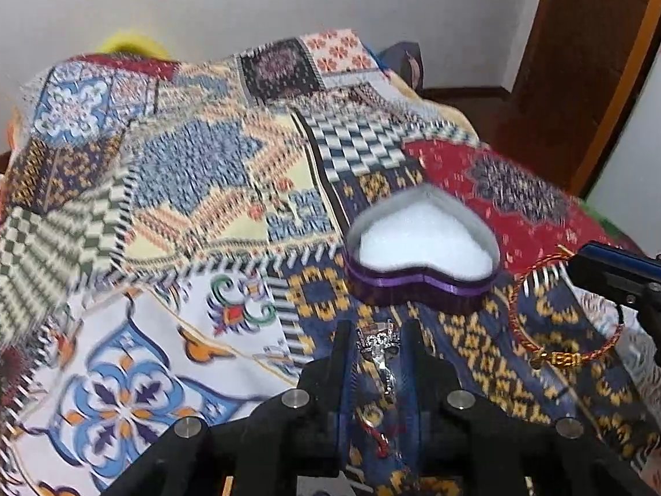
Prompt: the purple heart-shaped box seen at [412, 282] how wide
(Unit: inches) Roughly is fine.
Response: Around 4 inches across.

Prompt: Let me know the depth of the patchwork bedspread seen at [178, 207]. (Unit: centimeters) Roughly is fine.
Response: About 25 centimeters.

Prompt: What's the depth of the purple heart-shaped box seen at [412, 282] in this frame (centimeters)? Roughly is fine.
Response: 21 centimeters, roughly.

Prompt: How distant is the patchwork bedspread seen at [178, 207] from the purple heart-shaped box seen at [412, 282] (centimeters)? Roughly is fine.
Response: Looks like 19 centimeters.

